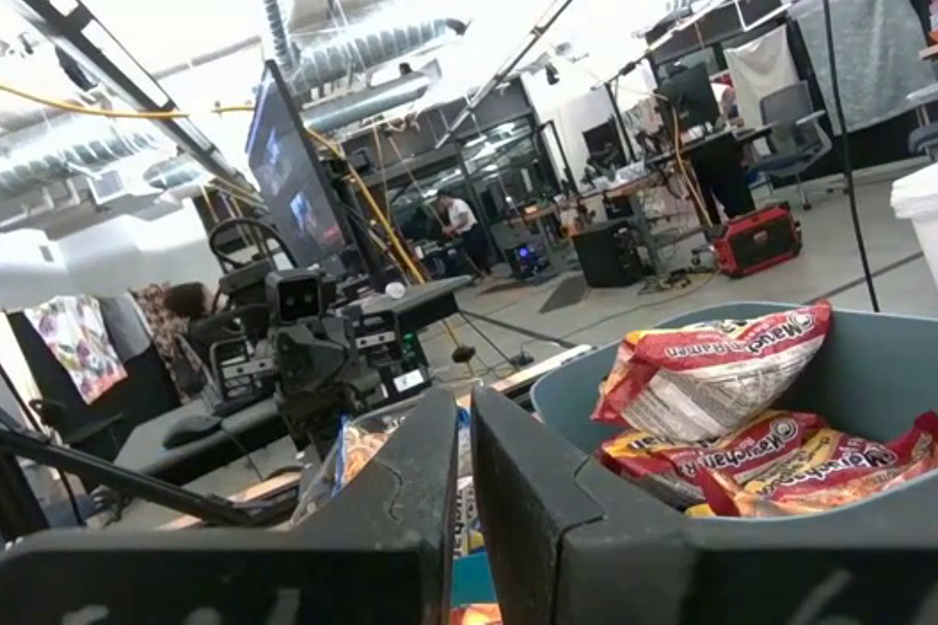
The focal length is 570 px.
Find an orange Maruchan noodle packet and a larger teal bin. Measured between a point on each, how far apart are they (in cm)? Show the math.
Orange Maruchan noodle packet: pixel (699, 375), depth ≈ 35.3 cm
Larger teal bin: pixel (898, 366), depth ≈ 32.3 cm
Offset in the image plane ≈ 10.0 cm
Depth offset = 35.3 - 32.3 = 3.0 cm
Total distance = √(offset in the image plane² + depth offset²) = √(10.0² + 3.0²) = 10.4 cm
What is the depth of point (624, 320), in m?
3.49
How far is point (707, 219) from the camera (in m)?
3.69
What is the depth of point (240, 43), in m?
4.17
